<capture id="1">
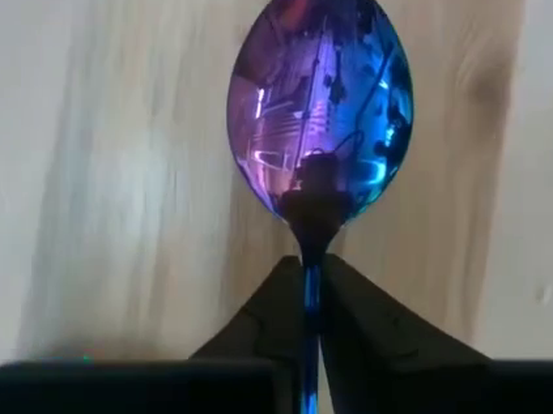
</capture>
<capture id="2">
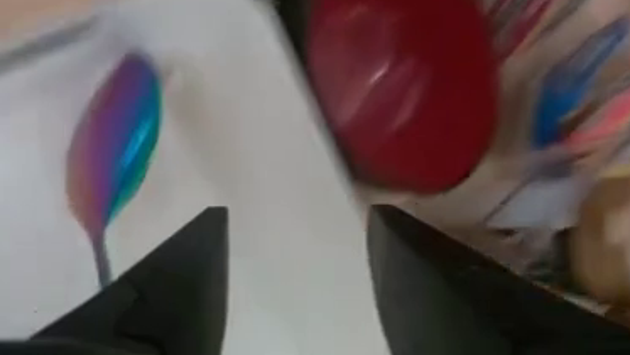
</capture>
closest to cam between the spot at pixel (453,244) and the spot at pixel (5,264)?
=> the spot at pixel (453,244)
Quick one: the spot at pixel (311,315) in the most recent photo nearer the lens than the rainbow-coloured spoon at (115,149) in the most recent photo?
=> no
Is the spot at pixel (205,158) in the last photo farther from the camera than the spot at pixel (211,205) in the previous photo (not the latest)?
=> yes
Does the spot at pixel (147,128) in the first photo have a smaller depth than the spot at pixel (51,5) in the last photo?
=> yes
